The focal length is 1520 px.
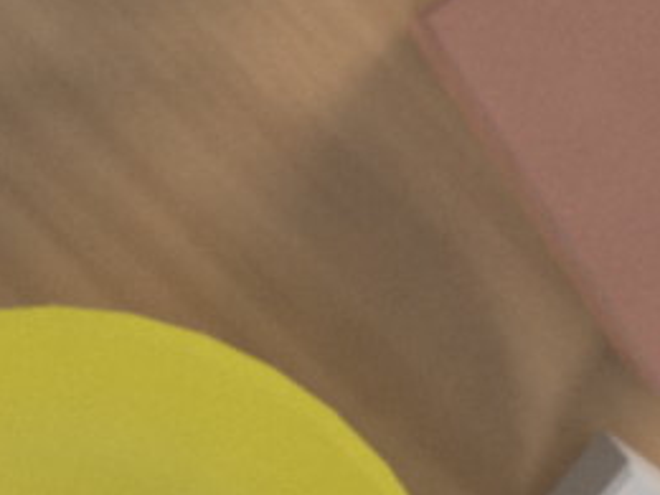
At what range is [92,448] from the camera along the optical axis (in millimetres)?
245

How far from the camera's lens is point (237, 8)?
0.801 feet

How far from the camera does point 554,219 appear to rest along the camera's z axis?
22.1cm

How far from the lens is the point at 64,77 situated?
24.5 centimetres

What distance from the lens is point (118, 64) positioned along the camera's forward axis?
0.245 metres

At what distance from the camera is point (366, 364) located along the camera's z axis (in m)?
0.250

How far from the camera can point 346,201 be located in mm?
247
